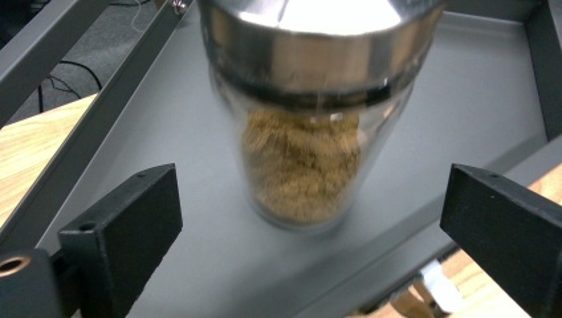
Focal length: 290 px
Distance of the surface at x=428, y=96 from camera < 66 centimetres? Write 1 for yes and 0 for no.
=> 1
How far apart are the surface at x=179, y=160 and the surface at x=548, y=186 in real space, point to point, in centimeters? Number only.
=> 36
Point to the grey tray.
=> x=464, y=100
